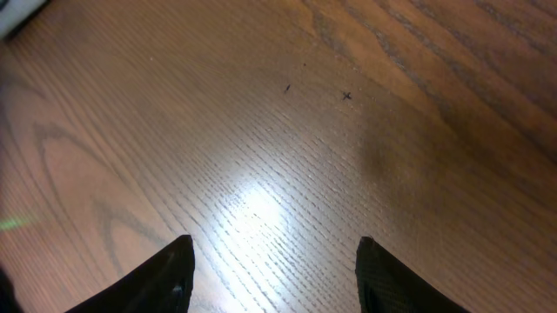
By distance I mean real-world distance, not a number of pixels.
need distance the spot at pixel [139, 286] to the spot at pixel [41, 294]
A rough figure will do. Spell it out.
thirty-two centimetres
Identify whichever of the spot at pixel [303, 184] and the spot at pixel [453, 93] lies farther from the camera.
the spot at pixel [303, 184]
Find the distance between the spot at pixel [401, 29] and the camera. A rough figure will do. Spell it out.
sixteen centimetres
How far from the camera would you say the spot at pixel [523, 197] is? A rough figure will do. Spell it out.
fourteen centimetres
